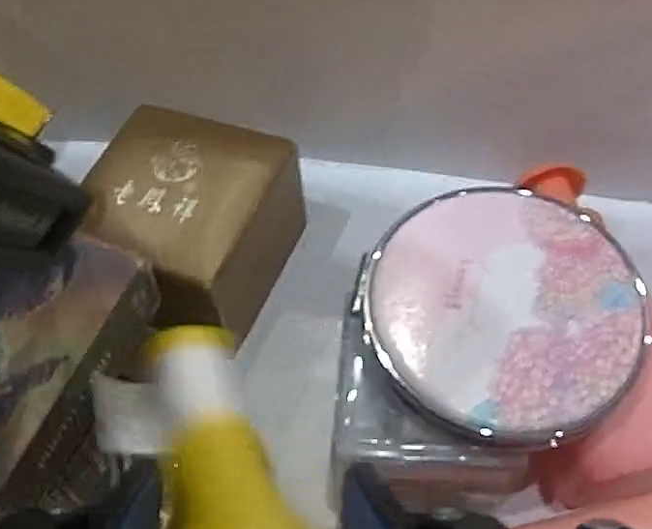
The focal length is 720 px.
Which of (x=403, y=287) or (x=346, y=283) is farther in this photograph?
(x=346, y=283)

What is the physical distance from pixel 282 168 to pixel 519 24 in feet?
0.27

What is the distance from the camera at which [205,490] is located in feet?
0.41

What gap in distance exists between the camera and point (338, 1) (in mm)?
206

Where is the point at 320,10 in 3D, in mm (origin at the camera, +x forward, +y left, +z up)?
(210, 1, 77)

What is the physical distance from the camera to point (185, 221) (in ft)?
0.66

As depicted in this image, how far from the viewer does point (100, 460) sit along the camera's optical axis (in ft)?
0.60

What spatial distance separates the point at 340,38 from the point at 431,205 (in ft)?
0.22

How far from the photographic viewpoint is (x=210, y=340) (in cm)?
16.2

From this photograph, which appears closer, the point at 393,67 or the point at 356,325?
the point at 356,325

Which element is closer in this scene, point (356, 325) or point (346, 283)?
point (356, 325)

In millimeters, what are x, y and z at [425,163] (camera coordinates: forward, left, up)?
(259, -36, 36)

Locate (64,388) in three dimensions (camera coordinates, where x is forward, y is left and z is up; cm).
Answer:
(16.6, 6.3, -3.0)

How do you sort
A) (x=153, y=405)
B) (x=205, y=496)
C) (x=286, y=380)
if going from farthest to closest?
1. (x=286, y=380)
2. (x=153, y=405)
3. (x=205, y=496)

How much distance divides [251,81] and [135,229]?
71 millimetres

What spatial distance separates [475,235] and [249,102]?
10.7 centimetres

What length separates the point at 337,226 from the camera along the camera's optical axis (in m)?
0.25

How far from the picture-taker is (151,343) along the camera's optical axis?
0.607 feet

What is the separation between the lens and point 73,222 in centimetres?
13.4

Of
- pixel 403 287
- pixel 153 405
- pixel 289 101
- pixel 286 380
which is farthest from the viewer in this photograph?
pixel 289 101

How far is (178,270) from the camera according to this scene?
195 millimetres

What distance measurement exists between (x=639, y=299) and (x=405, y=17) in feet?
0.34
